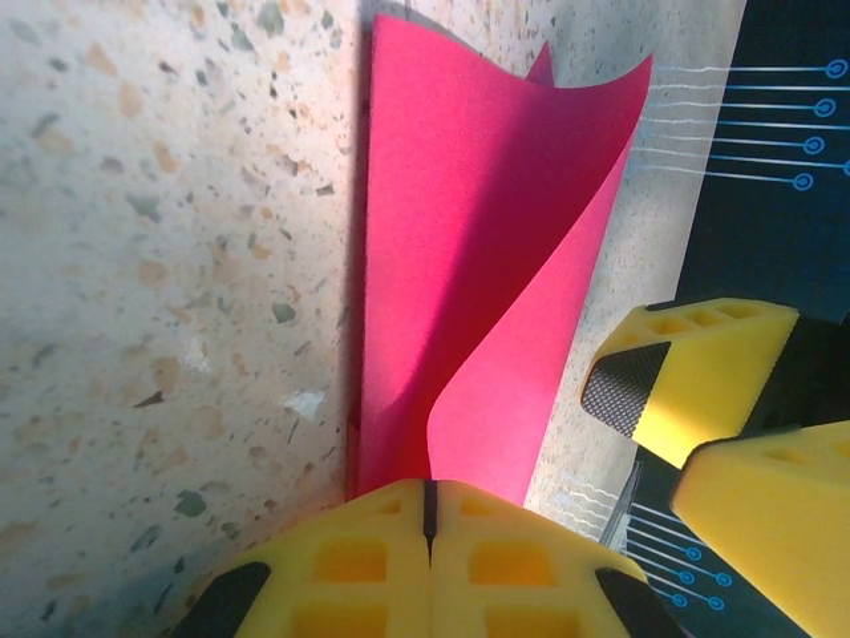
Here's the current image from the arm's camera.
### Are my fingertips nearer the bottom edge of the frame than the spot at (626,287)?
Yes.

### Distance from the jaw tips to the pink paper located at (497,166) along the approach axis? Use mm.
It's 37 millimeters.

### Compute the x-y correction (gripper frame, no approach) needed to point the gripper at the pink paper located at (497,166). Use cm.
To line the gripper up with the pink paper located at (497,166) in its own frame, it should move 1.2 centimeters to the right and 5.3 centimeters up.

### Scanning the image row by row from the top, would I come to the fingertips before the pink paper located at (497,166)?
No.

